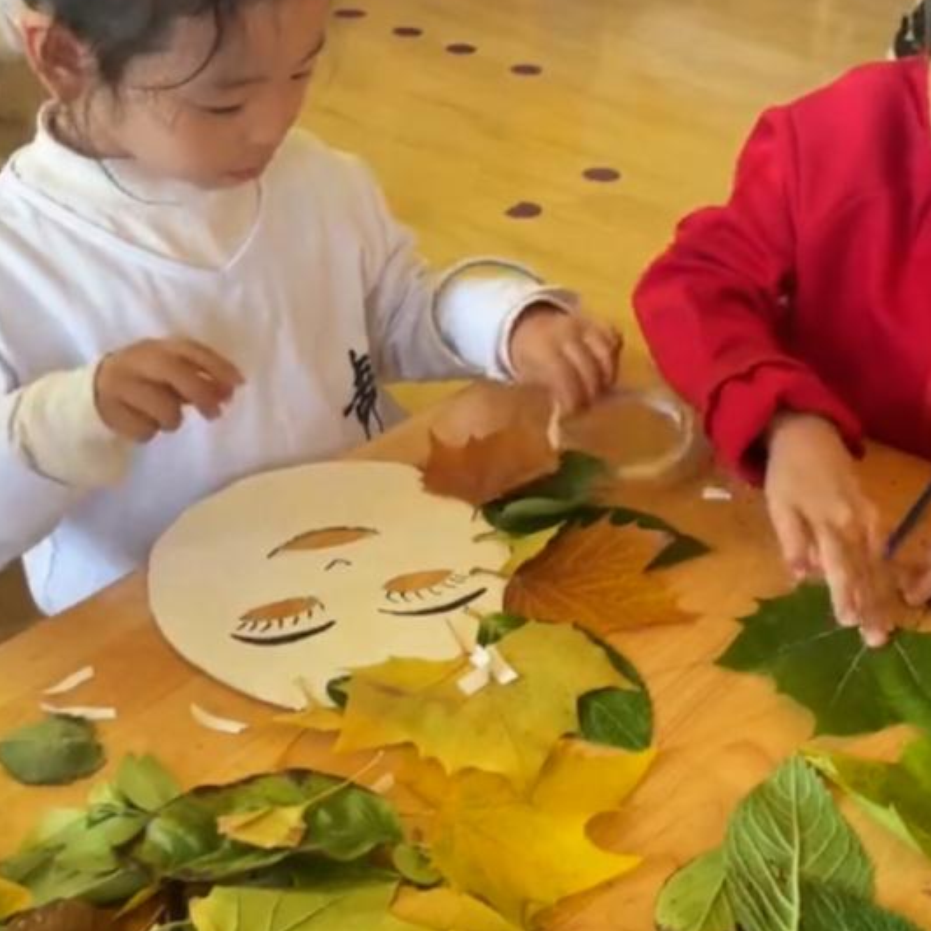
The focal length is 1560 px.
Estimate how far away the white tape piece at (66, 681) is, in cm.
72.2
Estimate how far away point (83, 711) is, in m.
0.71
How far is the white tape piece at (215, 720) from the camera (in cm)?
70.4
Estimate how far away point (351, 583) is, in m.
0.80
